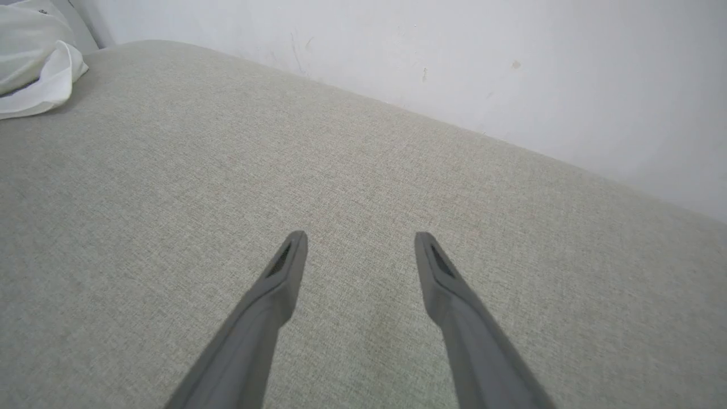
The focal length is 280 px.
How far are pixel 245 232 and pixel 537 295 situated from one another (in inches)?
7.52

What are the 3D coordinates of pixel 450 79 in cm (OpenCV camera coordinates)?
(13.8, -19.1, 43.1)

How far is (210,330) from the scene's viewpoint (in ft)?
0.48

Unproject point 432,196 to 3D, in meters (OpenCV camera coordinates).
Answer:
(0.057, -0.006, 0.226)

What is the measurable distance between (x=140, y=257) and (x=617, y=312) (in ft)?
0.98

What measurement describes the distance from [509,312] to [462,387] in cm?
12.0

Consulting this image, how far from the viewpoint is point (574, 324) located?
0.531 ft

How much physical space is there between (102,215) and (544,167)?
0.38 meters

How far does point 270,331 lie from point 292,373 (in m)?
0.08

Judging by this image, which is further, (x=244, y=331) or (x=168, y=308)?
(x=168, y=308)

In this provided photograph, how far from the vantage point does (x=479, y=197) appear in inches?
9.11

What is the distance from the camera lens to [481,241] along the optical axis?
19.8cm

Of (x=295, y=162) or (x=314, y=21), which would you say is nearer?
(x=295, y=162)

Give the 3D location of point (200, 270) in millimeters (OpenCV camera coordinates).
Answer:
(-96, 40, 166)

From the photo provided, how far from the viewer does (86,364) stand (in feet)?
0.44

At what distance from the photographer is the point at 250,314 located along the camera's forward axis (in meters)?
0.07

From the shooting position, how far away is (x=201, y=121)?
27.0 cm

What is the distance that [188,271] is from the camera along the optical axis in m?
0.17

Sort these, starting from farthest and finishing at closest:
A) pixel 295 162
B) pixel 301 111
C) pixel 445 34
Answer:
pixel 445 34 → pixel 301 111 → pixel 295 162

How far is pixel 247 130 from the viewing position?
0.866ft

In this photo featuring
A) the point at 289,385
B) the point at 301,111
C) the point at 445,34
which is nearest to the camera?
the point at 289,385

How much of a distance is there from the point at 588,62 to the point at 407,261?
366mm

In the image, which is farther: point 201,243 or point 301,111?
point 301,111
